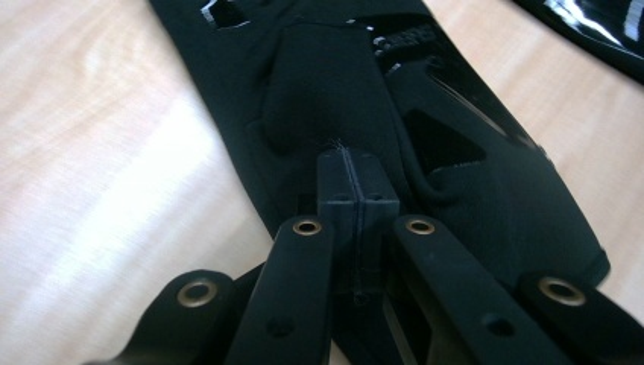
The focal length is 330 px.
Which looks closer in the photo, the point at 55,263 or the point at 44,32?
the point at 55,263

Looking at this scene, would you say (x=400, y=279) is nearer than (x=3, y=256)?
Yes

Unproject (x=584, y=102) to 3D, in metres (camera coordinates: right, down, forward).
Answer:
(0.115, -0.035, 0.144)

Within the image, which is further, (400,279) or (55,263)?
(55,263)

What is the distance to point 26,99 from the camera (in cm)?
10.9

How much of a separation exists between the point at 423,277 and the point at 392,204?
24mm

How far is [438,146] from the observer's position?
116 millimetres

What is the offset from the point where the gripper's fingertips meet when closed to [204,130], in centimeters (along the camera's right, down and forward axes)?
(-5.1, -2.6, 0.2)

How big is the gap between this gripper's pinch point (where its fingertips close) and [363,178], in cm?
2.3

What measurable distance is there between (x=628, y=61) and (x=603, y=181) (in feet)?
0.22

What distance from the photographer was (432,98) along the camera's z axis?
123mm

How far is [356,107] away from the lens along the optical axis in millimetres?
114

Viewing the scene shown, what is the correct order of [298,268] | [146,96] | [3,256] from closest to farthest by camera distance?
[298,268]
[3,256]
[146,96]

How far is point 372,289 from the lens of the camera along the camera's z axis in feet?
0.29

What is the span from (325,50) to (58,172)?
0.10 meters

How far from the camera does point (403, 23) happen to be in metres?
0.13

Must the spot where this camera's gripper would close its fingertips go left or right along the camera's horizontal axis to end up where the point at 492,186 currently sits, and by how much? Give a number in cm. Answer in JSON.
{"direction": "right", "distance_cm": 4.8}

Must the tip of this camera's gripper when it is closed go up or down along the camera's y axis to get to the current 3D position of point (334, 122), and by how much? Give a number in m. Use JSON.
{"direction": "up", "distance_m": 0.028}

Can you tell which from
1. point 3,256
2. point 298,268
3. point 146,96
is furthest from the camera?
point 146,96

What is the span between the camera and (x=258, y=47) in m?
0.12

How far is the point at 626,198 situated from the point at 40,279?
0.21 metres

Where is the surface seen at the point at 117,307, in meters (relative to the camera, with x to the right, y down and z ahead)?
(-0.060, 0.037, 0.096)

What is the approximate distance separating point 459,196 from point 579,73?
9.8 centimetres

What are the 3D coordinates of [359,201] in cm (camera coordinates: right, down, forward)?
(0.9, 0.5, 8.2)

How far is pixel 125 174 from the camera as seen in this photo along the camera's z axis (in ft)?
0.35

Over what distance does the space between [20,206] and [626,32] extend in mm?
259

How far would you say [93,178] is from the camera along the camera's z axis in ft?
0.34
